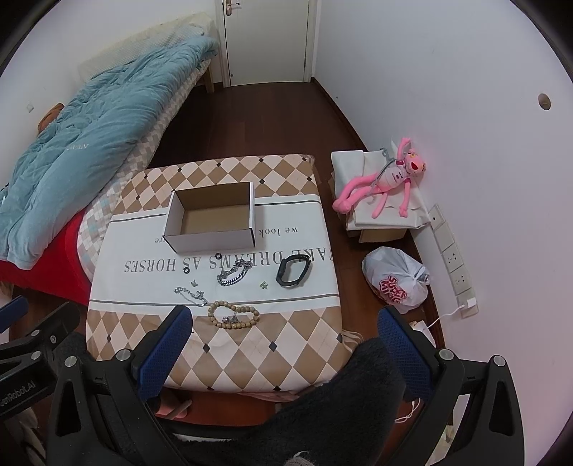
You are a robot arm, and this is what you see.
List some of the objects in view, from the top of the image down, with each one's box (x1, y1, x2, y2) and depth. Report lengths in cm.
pink panther plush toy: [333, 138, 426, 218]; 72.5 cm
open cardboard box: [163, 182, 255, 253]; 48.3 cm
white power outlet: [429, 204, 444, 230]; 70.8 cm
white power outlet: [442, 243, 463, 273]; 63.5 cm
white plastic bag: [362, 247, 429, 314]; 70.9 cm
silver chain bracelet: [217, 258, 253, 286]; 42.6 cm
white power outlet: [450, 265, 472, 295]; 60.0 cm
white power outlet: [457, 288, 479, 318]; 58.2 cm
wooden bead bracelet: [208, 301, 260, 329]; 37.0 cm

